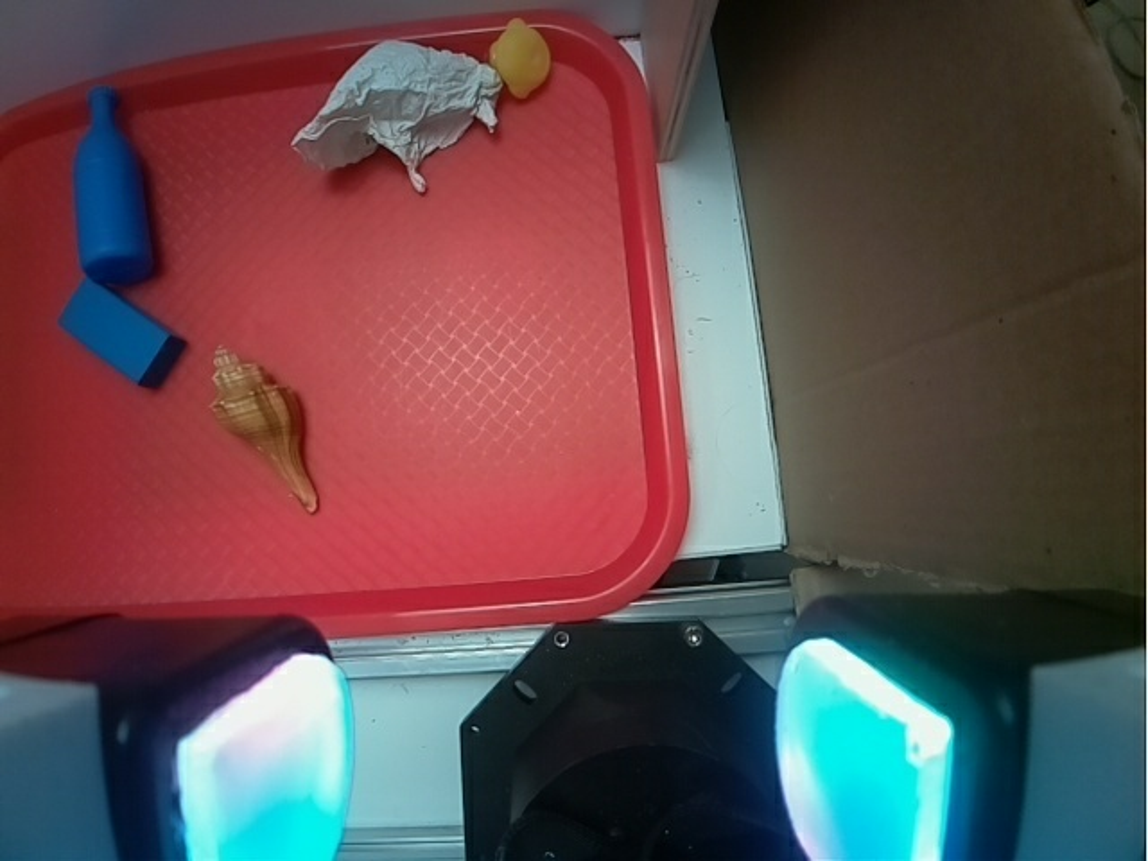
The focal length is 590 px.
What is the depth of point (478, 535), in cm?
28.9
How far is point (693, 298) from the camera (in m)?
0.300
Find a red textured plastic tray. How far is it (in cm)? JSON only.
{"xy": [504, 433], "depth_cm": 29.2}
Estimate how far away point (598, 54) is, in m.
0.298
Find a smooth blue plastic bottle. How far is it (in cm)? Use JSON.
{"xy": [110, 191], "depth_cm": 28.5}
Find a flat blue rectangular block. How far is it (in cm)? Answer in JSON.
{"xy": [122, 334], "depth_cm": 28.5}
